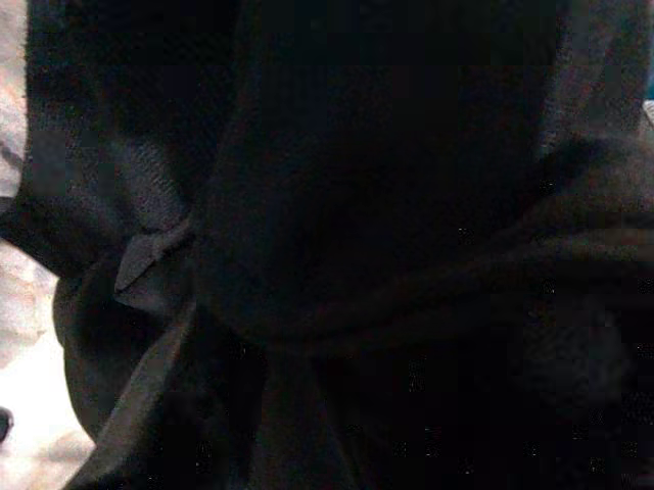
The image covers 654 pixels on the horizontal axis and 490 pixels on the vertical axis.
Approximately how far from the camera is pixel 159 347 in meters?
0.073

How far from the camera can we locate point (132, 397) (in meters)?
0.065

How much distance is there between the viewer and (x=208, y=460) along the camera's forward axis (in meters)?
0.066

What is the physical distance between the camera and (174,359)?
65mm

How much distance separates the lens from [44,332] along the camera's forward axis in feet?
2.259

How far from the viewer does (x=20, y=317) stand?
680mm

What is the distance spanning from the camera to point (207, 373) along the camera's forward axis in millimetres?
68

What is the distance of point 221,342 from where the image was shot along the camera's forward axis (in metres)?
0.069

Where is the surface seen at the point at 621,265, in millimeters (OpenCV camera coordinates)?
(39, 3, 55)

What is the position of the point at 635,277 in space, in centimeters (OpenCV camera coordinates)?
(4.0, 0.5, 5.4)

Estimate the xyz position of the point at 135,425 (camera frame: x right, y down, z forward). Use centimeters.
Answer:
(-2.8, 2.6, 5.8)

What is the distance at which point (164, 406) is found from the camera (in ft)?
0.201
